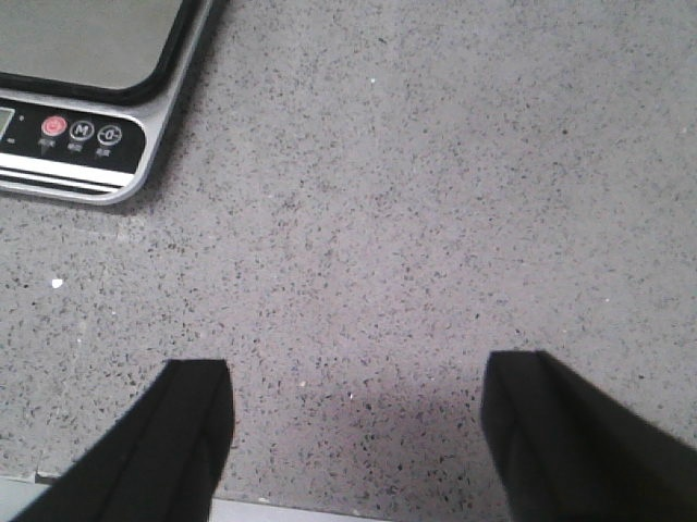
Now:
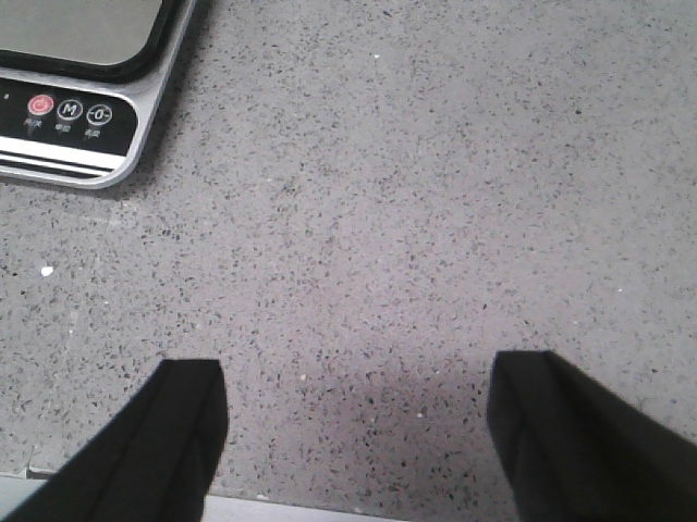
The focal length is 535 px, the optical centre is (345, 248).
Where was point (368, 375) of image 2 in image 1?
[366, 382]
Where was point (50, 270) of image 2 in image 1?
[60, 282]
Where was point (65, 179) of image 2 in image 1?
[77, 196]
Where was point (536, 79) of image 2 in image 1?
[524, 102]
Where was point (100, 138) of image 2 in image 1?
[110, 157]
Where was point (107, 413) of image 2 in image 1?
[113, 419]
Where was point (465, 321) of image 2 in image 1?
[459, 330]
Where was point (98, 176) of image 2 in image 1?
[108, 193]
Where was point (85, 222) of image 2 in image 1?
[94, 236]
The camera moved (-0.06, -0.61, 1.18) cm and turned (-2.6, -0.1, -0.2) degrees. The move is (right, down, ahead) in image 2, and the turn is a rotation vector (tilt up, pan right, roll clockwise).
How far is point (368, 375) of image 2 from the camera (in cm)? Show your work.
In image 1: (366, 382)
Lens distortion: small
Without the rotation = (366, 382) rotated by (2.6, 0.1, 0.2) degrees = (366, 357)
Shift in y = 357 − 375 = -18 px
Pixels from centre = 357 − 248 = 109 px
Depth = (focal length × move down − pixels from centre × move ahead) / shift = (535 × (-0.61) − 109 × 1.18) / (-18) = (-326.35 − 128.62) / (-18) = -454.97 / (-18) = 25.3 cm
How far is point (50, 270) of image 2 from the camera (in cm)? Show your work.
In image 1: (60, 282)
Lens distortion: small
Without the rotation = (60, 282) rotated by (2.6, 0.1, 0.2) degrees = (62, 257)
Shift in y = 257 − 270 = -13 px
Pixels from centre = 257 − 248 = 9 px
Depth = (focal length × move down − pixels from centre × move ahead) / shift = (535 × (-0.61) − 9 × 1.18) / (-13) = (-326.35 − 10.62) / (-13) = -336.97 / (-13) = 25.9 cm
